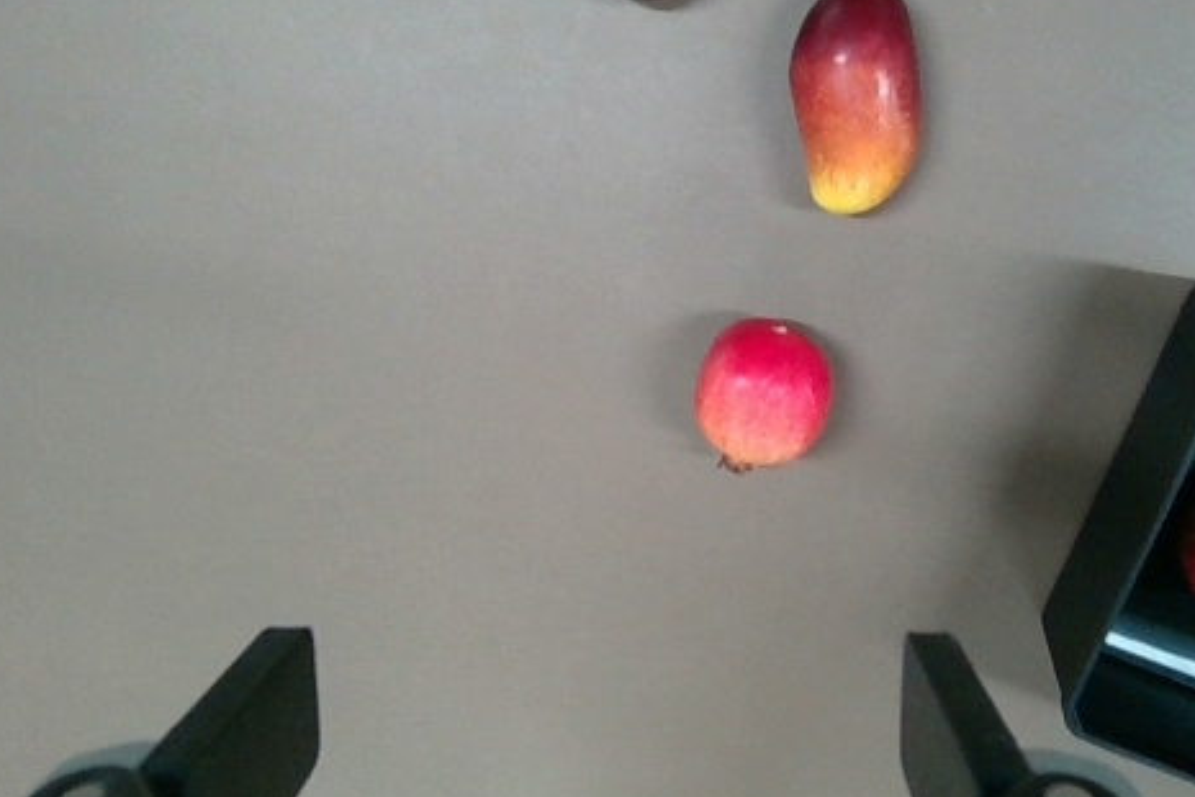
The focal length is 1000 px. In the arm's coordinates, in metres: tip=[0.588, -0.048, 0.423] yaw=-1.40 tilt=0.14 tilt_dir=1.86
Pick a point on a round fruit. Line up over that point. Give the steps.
Round fruit: at (761, 379)
Going straight down, the gripper lands at: (752, 350)
Gap right in the image ≈ 0.006 m
Gap up in the image ≈ -0.014 m
Image right, in the arm's axes = (cos(yaw), sin(yaw)) = (cos(-1.40), sin(-1.40)) = (0.170, -0.985)
Image up, in the arm's axes = (-sin(yaw), cos(yaw)) = (0.985, 0.170)
Move = gap right * image right + gap up * image up = 0.006 * (0.170, -0.985) + (-0.014) * (0.985, 0.170) = (-0.013, -0.008) m
Goal = tip + move = (0.588, -0.048) + (-0.013, -0.008) = (0.575, -0.056) m
Length of the move = sqrt((-0.013)^2 + (-0.008)^2) = 0.015 m
Lined up to begin with (within 0.02 m)? 0.015 < 0.02, so yes
